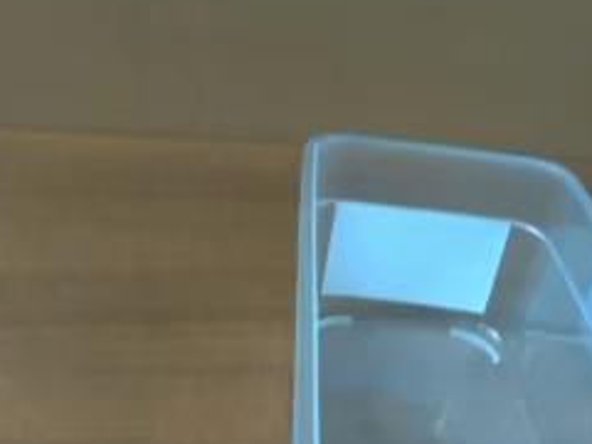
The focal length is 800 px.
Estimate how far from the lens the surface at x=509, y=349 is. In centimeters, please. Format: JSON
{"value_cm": 43}
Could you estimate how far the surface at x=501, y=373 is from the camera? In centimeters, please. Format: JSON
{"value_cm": 41}
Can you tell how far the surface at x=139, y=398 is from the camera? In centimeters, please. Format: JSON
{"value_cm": 36}
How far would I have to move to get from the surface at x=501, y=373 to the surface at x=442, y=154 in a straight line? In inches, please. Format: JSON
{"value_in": 5}
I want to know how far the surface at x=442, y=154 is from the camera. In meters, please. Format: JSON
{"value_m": 0.39}
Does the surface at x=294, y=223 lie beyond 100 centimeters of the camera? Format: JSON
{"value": false}
